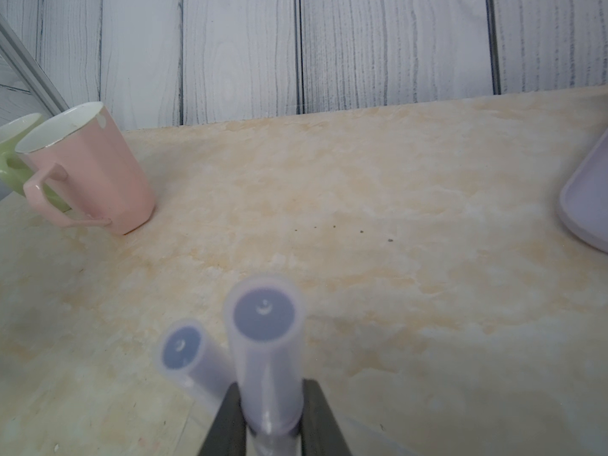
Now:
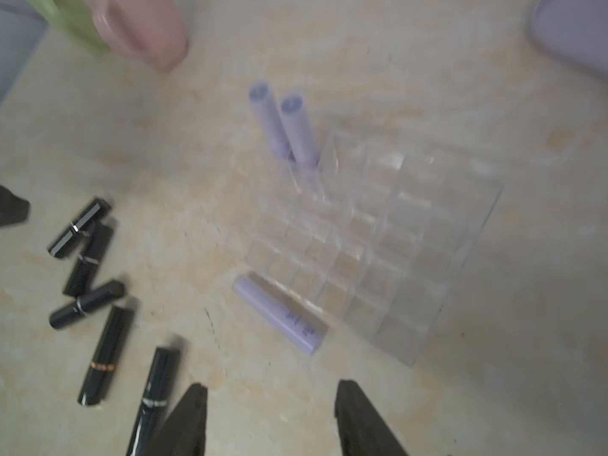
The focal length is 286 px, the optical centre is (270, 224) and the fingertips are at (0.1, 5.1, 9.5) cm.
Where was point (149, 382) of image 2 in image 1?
out of view
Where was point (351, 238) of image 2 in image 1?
out of view
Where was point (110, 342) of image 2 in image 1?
out of view
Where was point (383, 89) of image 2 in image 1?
[389, 282]
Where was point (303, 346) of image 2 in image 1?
out of view
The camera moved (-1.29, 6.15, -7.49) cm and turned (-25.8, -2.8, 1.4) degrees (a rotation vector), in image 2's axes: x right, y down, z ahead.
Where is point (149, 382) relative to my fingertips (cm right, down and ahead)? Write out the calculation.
Match in image 1: out of view, so can't triangulate
Depth by eye ≈ 22.6 cm
Right of the camera ≈ -9.6 cm
Down from the camera ≈ 11.6 cm
From the fingertips = (right, down, depth) - fingertips = (-9.6, 11.6, 22.6) - (0.1, 5.1, 9.5) = (-9.7, 6.5, 13.1) cm
Between the fingers? no
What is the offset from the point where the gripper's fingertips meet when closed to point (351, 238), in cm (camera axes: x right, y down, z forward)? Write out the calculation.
Match in image 1: out of view, so can't triangulate
Depth by eye ≈ 22.9 cm
Right of the camera = (x - centre x) * depth / focal length = (351 - 270) * 22.9 / 286 = 6.5 cm
Down from the camera = (y - centre y) * depth / focal length = (238 - 224) * 22.9 / 286 = 1.1 cm
From the fingertips = (right, down, depth) - fingertips = (6.5, 1.1, 22.9) - (0.1, 5.1, 9.5) = (6.4, -4.0, 13.4) cm
Between the fingers? no
